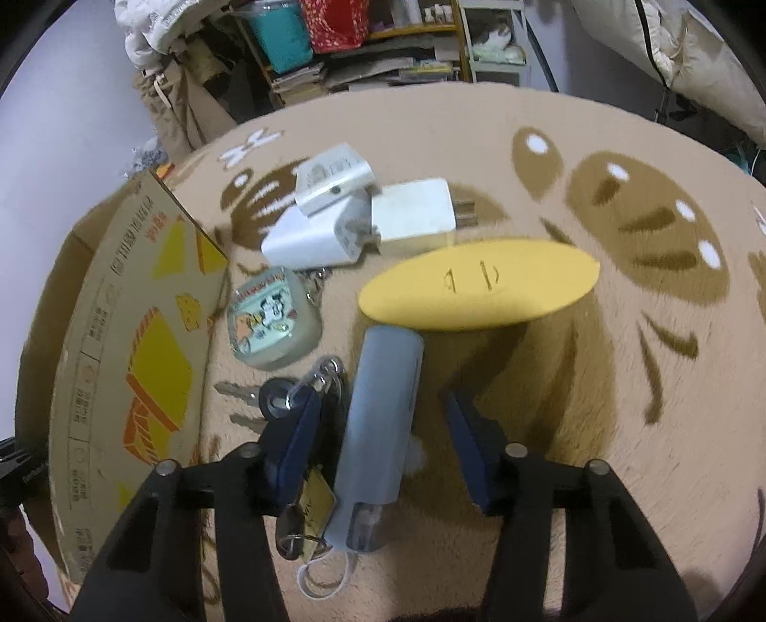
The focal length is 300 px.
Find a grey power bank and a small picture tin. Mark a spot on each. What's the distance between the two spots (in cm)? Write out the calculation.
Grey power bank: pixel (383, 421), depth ~ 12.2 cm
Small picture tin: pixel (271, 326), depth ~ 15.1 cm
Gap across the image ~ 7.2 cm
Depth gap = 15.1 - 12.2 = 2.9 cm
Straight-line distance = sqrt(gap across the image**2 + depth gap**2) = sqrt(7.2**2 + 2.9**2) = 7.8 cm
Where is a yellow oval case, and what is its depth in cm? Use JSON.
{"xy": [479, 292], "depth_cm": 14.9}
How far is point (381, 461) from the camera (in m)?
0.12
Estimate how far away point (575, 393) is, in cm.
12.1
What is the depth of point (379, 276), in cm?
17.4
